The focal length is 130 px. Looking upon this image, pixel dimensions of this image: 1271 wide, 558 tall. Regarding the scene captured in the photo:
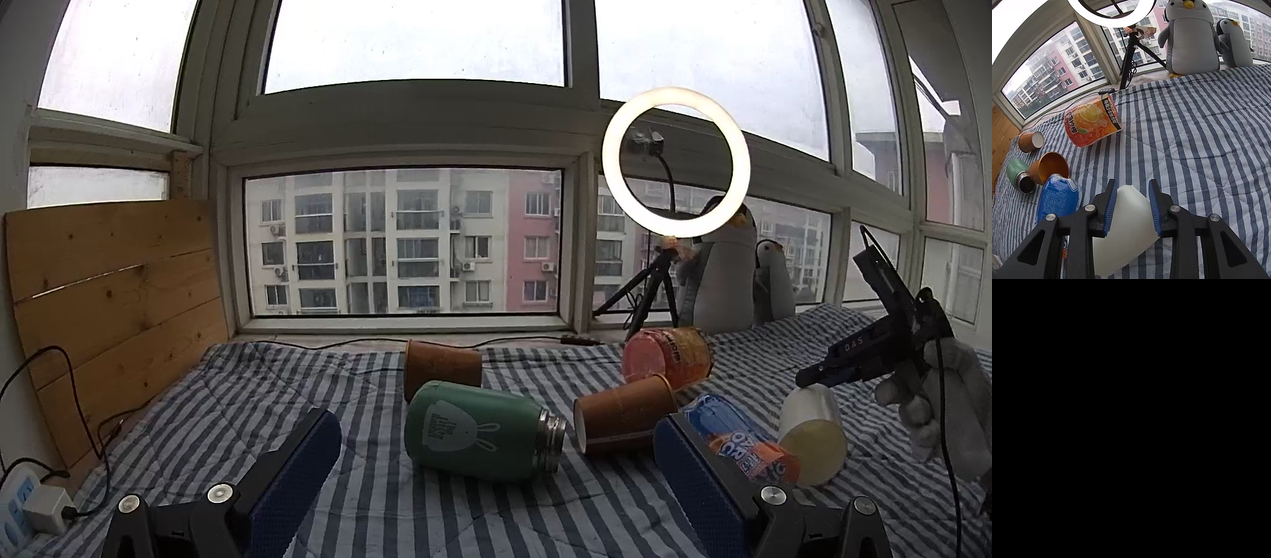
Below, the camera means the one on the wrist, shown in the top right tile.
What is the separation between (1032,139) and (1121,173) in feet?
1.022

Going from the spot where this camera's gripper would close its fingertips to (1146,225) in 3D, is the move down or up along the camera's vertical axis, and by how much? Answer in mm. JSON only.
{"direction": "down", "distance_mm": 30}

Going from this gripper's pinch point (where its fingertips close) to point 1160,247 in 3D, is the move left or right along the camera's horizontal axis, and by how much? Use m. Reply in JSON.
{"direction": "right", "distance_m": 0.034}

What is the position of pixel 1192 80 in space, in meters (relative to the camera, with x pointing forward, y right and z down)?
(0.299, 0.161, -0.158)

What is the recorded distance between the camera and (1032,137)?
320 mm

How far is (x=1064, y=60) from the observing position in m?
0.442

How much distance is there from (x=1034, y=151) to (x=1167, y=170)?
42.1cm

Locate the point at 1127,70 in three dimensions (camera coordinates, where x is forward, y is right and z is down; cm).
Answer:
(36.6, -1.1, -21.0)

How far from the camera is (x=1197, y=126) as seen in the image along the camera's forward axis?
0.697 feet

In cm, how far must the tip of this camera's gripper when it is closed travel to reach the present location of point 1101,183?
9.9

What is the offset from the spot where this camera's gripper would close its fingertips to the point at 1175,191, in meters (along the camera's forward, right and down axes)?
(0.033, 0.057, 0.023)

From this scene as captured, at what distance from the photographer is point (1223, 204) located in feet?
0.400

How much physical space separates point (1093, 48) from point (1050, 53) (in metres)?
0.216

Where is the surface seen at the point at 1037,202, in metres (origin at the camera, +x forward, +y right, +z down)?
(0.221, -0.216, 0.139)

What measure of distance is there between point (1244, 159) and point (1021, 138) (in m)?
0.571

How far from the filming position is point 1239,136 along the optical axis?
17.0 cm

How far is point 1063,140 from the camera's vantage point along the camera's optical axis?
33.1 cm

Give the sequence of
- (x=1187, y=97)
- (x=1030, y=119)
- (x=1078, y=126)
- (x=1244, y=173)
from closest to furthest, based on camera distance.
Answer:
(x=1244, y=173) → (x=1078, y=126) → (x=1187, y=97) → (x=1030, y=119)

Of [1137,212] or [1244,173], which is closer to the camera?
[1137,212]

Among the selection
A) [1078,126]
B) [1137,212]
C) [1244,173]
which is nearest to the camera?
[1137,212]

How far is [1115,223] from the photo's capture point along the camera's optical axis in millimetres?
99

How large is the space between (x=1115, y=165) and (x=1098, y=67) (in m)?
0.449

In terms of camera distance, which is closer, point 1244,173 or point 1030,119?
point 1244,173

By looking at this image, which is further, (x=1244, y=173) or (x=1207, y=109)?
(x=1207, y=109)

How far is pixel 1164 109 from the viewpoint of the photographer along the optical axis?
268 millimetres

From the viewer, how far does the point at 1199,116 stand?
0.225 meters
